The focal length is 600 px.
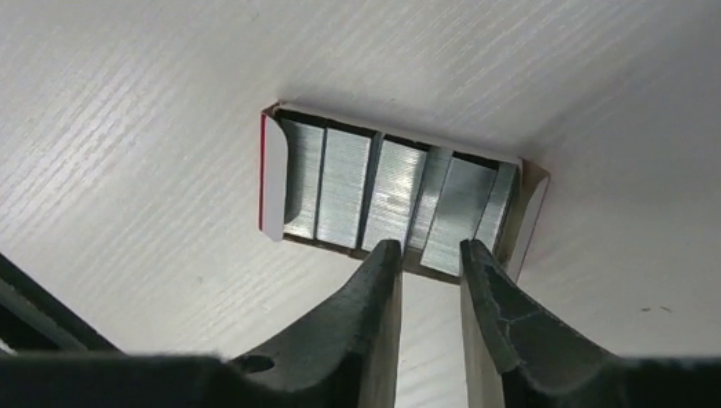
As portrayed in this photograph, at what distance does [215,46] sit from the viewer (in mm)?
163

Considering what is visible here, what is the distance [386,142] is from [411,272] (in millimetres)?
41

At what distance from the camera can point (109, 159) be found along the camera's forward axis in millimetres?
194

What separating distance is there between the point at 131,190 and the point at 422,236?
0.096 m

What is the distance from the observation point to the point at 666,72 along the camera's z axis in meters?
0.131

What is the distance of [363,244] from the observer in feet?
0.566

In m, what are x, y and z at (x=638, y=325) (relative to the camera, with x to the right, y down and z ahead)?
(0.083, 0.036, 0.169)

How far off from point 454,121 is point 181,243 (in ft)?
0.336

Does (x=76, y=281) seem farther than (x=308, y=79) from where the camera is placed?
Yes

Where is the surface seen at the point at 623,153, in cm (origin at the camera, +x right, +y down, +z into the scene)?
(6.7, -1.3, 14.4)

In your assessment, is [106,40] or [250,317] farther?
[250,317]

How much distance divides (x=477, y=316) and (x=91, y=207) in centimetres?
15.5

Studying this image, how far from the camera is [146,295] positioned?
0.222 meters

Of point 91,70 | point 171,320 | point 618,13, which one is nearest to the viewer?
point 618,13

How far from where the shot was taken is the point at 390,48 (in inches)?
5.84

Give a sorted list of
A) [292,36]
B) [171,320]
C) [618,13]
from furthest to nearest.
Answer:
[171,320]
[292,36]
[618,13]

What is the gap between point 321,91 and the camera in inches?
6.29

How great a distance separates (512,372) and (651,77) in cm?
9.7

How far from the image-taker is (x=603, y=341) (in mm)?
175

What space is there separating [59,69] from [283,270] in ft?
0.288

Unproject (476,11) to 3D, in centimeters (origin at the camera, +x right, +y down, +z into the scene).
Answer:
(2.7, -4.5, 13.7)

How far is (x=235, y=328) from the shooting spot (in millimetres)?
218

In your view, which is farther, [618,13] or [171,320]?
[171,320]
